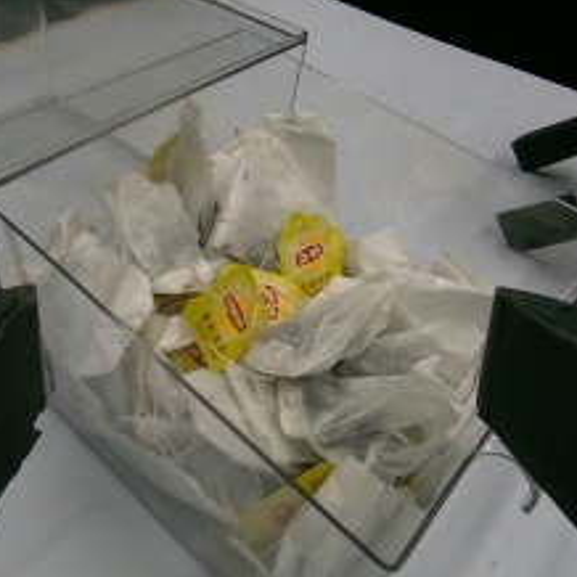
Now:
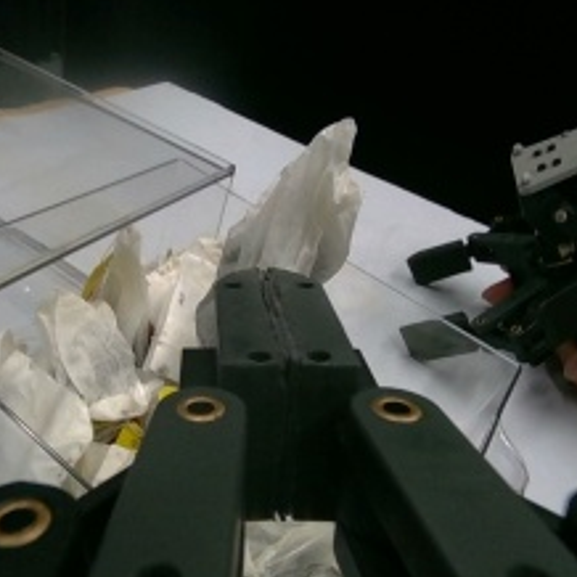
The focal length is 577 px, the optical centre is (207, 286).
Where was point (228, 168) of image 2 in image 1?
[300, 35]
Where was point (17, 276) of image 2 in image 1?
[71, 146]
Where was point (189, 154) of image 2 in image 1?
[255, 22]
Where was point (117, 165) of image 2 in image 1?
[186, 46]
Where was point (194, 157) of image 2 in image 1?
[261, 25]
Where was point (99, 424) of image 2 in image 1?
[162, 298]
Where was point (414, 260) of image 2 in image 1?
[521, 143]
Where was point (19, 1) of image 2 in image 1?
out of view
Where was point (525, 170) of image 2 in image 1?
out of view
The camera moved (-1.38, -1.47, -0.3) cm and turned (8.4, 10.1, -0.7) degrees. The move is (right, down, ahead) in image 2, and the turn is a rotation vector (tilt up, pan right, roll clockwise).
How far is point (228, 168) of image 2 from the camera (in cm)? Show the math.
Match in image 1: (300, 35)
Lens distortion: small
With the camera's turn undone = (300, 35) rotated by (-8.4, -10.1, 0.7) degrees = (198, 133)
Disparity in y = 133 − 168 = -35 px
Pixels from centre = 133 − 286 = -153 px
Depth = (focal length × move down − pixels from centre × move ahead) / disparity = (577 × (-1.47) − (-153) × (-0.3)) / (-35) = (-848.19 − 45.9) / (-35) = -894.09 / (-35) = 25.5 cm
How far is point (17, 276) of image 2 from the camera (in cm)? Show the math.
Match in image 1: (71, 146)
Lens distortion: small
With the camera's turn undone = (71, 146) rotated by (-8.4, -10.1, 0.7) degrees = (-36, 225)
Disparity in x = -36 − 17 = -53 px
Pixels from centre = -36 − 207 = -243 px
Depth = (focal length × move right − pixels from centre × move ahead) / disparity = (577 × (-1.38) − (-243) × (-0.3)) / (-53) = (-796.26 − 72.9) / (-53) = -869.16 / (-53) = 16.4 cm
